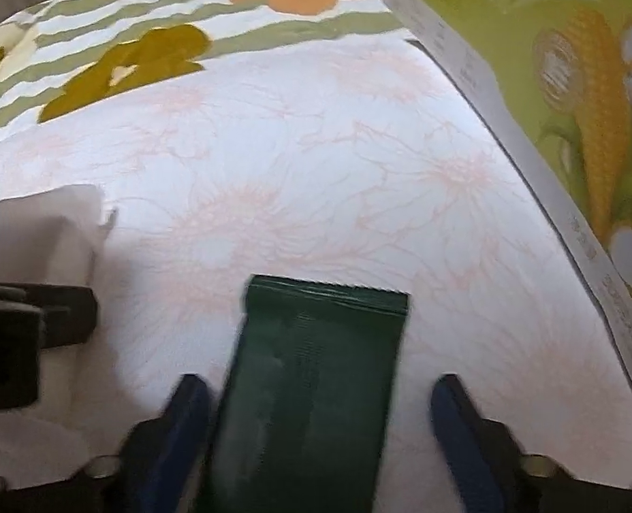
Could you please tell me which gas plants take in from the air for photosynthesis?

Carbon dioxide

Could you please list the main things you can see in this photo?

Dark green packet, corn-printed package, patterned cloths, white object, black gripper parts

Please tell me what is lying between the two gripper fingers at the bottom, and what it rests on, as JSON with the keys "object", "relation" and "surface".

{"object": "dark green packet", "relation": "on", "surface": "pale floral cloth"}

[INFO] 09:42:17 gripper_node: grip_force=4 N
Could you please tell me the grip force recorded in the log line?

The recorded grip force is 4 N.

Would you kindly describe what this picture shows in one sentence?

A dark green packet lies on a pale floral cloth between two gripper fingers, with a package picturing corn on the right and a striped floral cloth at the top.

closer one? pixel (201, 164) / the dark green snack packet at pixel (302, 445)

dark green snack packet at pixel (302, 445)

